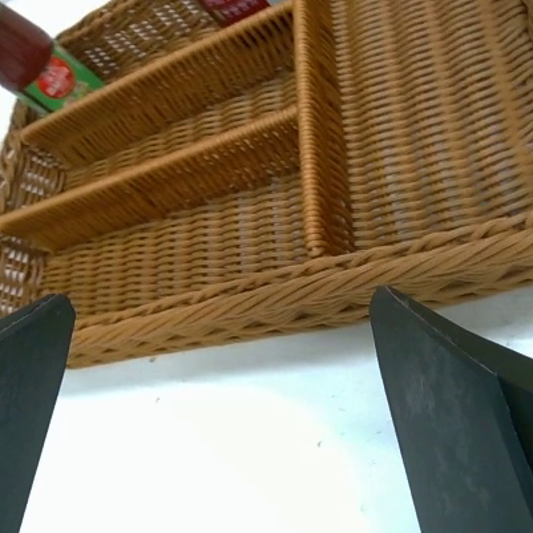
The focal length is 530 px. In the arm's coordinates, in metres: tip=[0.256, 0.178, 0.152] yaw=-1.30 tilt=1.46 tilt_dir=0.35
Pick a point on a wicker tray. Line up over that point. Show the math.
Wicker tray: pixel (428, 126)
Going straight down, the gripper lands at: (382, 400)
Offset right in the picture ≈ 0.052 m
Offset up in the picture ≈ 0.134 m
Picture right, in the arm's axes = (cos(yaw), sin(yaw)) = (cos(-1.30), sin(-1.30)) = (0.267, -0.964)
Picture up, in the arm's axes = (-sin(yaw), cos(yaw)) = (0.964, 0.267)
Move = offset right · picture right + offset up · picture up = 0.052 · (0.267, -0.964) + 0.134 · (0.964, 0.267) = (0.143, -0.014) m
Target = tip + move = (0.256, 0.178) + (0.143, -0.014) = (0.399, 0.164) m
Distance to move = √(0.143² + (-0.014)²) = 0.144 m
Lined up before moving (within 0.02 m)? 0.144 ≥ 0.02, so no
